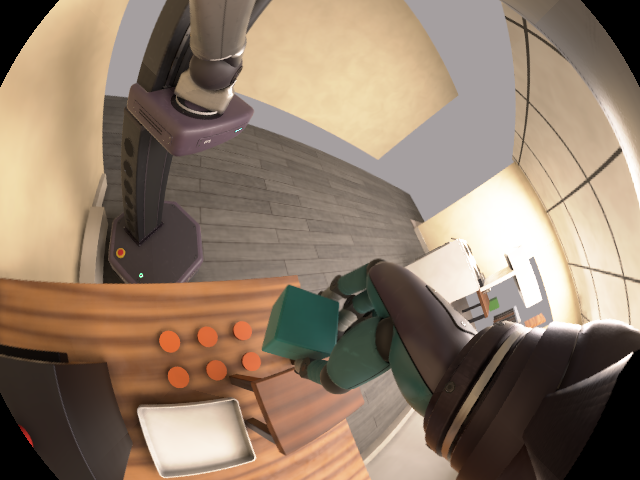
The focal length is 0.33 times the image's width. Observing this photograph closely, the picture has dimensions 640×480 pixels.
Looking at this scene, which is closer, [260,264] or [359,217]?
[260,264]

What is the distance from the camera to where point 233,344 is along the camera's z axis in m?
0.39

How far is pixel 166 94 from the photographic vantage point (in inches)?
12.44

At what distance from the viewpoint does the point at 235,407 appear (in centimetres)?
30.8

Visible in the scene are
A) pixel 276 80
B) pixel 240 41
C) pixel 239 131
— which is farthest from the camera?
pixel 276 80

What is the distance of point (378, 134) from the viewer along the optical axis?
4.18 meters

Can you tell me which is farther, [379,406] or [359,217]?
[359,217]

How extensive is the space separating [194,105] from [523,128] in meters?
3.34

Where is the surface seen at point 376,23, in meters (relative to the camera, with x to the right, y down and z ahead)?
(0.806, -3.088, 1.841)

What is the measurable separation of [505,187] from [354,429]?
426.3 cm

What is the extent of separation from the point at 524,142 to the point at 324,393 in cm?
361.7

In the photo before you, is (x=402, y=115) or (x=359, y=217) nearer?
(x=359, y=217)

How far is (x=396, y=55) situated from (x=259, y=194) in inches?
126.75

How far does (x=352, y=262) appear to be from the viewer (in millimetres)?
2207

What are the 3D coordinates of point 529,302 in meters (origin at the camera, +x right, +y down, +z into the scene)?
(2.541, 0.758, 1.616)

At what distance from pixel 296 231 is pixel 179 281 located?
117.7cm

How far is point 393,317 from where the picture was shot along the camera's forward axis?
8.8 cm

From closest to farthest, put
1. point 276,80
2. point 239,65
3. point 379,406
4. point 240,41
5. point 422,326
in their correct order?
1. point 422,326
2. point 240,41
3. point 239,65
4. point 379,406
5. point 276,80

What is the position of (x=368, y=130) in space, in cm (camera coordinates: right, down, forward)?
(101.7, -229.6, 400.0)

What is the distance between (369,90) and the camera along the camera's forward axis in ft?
10.00

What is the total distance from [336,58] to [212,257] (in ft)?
10.34

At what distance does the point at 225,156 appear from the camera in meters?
1.75

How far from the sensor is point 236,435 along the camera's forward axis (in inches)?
10.77
